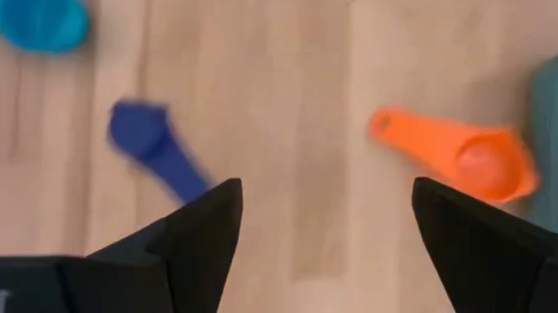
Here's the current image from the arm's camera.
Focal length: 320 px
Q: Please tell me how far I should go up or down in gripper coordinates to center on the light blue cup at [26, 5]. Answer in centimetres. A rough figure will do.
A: 6 up
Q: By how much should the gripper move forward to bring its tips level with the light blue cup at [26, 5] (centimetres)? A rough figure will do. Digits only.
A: 20
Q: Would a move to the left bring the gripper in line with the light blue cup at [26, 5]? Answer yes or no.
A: Yes
